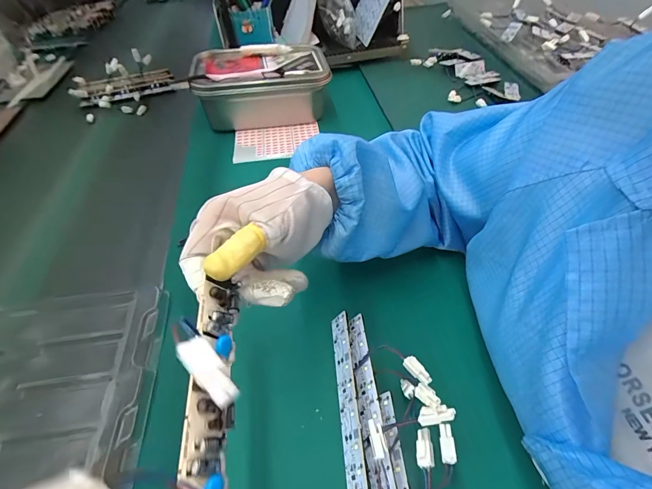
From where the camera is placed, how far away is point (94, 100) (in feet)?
2.38

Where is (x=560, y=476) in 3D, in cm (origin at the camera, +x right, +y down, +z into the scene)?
(13.5, 13.4, 19.8)

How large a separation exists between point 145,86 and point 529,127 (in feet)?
2.60

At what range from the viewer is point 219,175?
0.56 meters

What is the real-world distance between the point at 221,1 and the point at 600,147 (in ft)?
2.59

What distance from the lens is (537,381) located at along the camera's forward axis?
210 millimetres

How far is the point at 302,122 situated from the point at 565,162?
1.673ft

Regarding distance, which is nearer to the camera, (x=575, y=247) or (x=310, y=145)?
(x=575, y=247)

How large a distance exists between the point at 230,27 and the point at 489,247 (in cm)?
81.4

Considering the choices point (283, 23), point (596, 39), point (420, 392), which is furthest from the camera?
point (283, 23)

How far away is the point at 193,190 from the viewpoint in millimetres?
540

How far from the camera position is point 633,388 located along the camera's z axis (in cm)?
18.6

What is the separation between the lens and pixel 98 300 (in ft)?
1.23

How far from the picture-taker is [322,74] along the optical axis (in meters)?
0.59

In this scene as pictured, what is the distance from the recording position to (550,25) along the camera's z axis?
75.1 cm

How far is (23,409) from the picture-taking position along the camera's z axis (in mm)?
310

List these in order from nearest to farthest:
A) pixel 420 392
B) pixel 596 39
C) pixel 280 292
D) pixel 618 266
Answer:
pixel 618 266 → pixel 280 292 → pixel 420 392 → pixel 596 39

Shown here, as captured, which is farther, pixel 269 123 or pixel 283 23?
pixel 283 23

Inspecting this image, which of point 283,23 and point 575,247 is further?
point 283,23

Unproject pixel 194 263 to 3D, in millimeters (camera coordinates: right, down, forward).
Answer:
(-84, 12, 218)

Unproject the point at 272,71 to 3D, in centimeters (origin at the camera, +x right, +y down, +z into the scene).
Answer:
(-9.1, -29.0, 57.7)

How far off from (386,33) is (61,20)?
104.4 cm

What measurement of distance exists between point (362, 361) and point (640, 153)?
24.5 centimetres
